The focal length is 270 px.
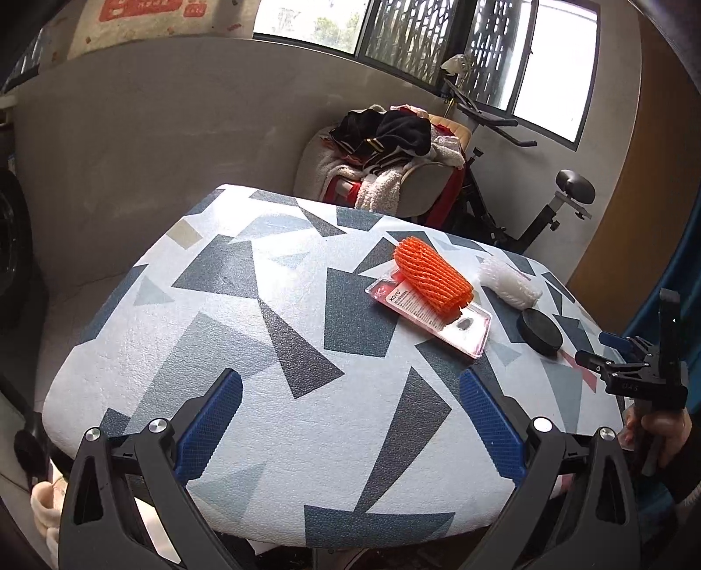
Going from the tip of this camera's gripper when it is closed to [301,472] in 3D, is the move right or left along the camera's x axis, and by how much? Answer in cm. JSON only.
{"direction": "left", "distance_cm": 3.4}

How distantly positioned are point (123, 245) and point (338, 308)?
1.15m

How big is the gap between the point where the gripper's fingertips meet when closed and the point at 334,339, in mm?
150

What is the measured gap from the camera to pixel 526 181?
1.14 metres

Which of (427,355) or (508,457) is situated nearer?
(508,457)

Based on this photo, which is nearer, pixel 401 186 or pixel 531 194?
pixel 401 186

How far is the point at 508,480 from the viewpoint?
17.4 centimetres

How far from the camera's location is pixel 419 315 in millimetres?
321

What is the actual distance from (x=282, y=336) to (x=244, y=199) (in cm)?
36.1

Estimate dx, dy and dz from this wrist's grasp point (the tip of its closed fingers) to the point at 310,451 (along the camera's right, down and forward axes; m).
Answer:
(-0.029, 0.088, 0.050)

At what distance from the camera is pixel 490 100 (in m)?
1.32

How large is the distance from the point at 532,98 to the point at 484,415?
189.5cm

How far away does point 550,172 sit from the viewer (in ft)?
3.32

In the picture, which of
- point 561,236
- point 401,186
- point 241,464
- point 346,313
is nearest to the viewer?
point 241,464

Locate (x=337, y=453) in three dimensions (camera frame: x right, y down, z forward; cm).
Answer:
(-0.9, 12.6, 18.3)

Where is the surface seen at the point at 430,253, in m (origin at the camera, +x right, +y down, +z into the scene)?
(0.112, -0.052, 0.353)

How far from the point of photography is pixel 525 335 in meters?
0.35

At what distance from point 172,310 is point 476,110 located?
5.045ft

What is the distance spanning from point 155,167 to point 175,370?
39.86 inches

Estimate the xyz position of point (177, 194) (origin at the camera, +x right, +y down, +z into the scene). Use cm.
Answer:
(-72.2, -40.9, 91.9)

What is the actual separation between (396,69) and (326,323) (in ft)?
5.44

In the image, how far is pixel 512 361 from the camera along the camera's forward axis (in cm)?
30.6

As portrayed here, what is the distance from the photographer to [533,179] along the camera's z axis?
110.5cm

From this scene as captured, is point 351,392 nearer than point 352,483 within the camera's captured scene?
No

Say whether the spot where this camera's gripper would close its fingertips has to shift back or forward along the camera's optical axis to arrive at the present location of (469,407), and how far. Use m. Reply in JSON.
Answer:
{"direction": "back", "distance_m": 0.030}

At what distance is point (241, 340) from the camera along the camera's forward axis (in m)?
0.25

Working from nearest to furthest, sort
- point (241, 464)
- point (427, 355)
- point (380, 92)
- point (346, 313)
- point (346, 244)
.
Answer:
1. point (241, 464)
2. point (427, 355)
3. point (346, 313)
4. point (346, 244)
5. point (380, 92)
